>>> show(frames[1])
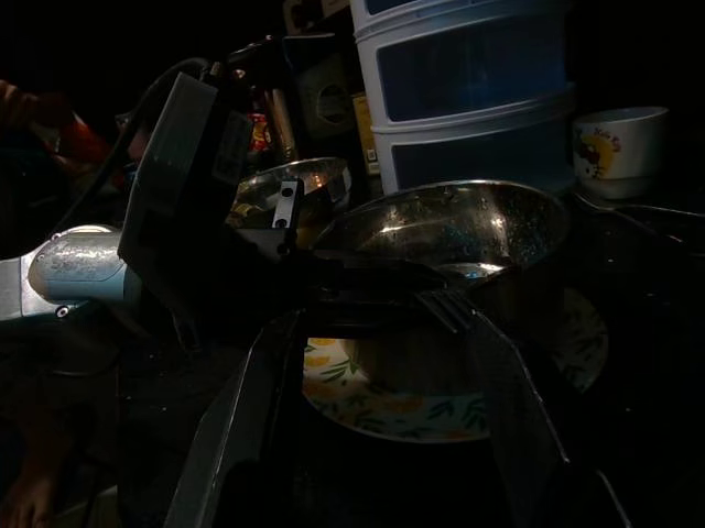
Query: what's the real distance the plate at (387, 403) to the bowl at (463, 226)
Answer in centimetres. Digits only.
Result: 14.1
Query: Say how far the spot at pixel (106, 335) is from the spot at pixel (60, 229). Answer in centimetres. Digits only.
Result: 6.6
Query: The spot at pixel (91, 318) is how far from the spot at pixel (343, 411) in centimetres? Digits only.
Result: 12.8
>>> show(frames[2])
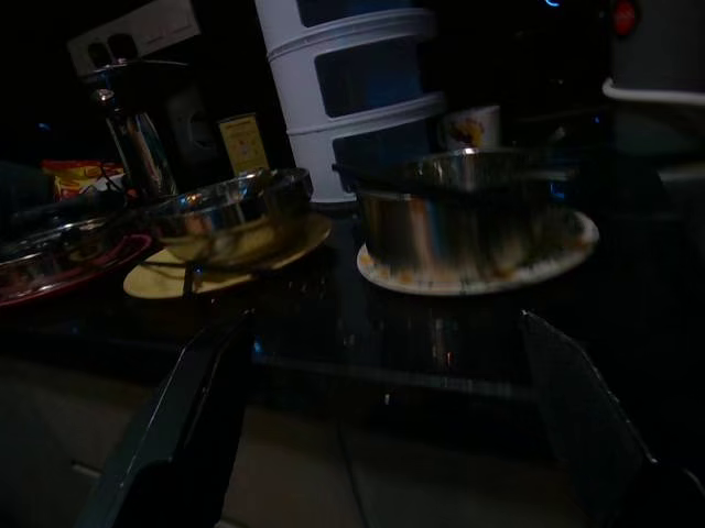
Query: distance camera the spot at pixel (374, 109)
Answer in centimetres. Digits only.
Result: 57.1
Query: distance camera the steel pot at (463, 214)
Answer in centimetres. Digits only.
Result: 28.1
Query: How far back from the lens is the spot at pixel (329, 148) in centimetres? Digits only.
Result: 58.2
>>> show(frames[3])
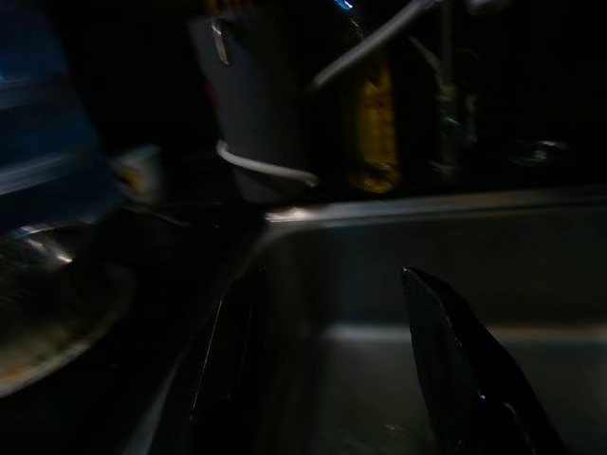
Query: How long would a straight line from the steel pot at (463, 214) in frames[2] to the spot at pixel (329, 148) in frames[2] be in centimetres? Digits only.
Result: 33.5
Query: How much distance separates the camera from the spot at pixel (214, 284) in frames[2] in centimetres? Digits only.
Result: 39.9
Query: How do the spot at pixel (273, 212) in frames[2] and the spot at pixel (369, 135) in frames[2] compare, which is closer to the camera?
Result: spot at pixel (273, 212) in frames[2]
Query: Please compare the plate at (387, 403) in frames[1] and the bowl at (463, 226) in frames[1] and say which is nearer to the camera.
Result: plate
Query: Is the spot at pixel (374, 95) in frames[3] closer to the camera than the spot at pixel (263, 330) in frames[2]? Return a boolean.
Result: False
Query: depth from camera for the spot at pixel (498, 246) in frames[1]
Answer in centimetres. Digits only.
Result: 30.1
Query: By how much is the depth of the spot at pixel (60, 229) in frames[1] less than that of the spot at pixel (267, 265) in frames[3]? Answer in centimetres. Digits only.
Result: 25.0
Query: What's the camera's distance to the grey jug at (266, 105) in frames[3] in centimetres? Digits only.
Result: 46.1
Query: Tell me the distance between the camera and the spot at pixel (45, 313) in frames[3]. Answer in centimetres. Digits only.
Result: 30.4
